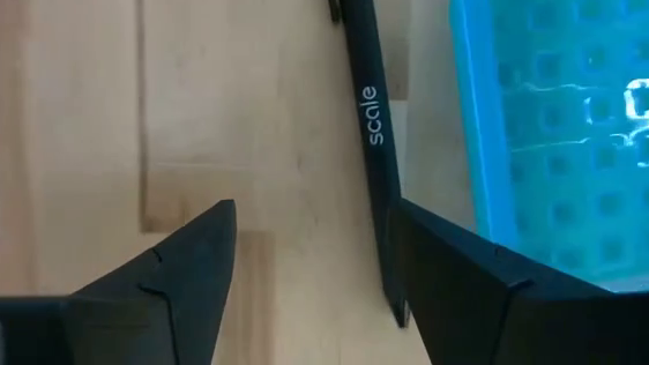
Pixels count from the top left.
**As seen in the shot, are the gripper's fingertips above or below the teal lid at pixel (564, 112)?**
below

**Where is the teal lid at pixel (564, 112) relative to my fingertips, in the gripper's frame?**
right 0.087m, up 0.025m, forward 0.031m

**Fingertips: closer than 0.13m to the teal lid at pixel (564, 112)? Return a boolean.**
true

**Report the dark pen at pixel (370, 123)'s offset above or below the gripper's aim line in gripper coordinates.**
up 0.024m

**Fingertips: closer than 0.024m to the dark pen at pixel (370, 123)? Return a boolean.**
false

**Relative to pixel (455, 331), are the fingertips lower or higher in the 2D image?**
higher

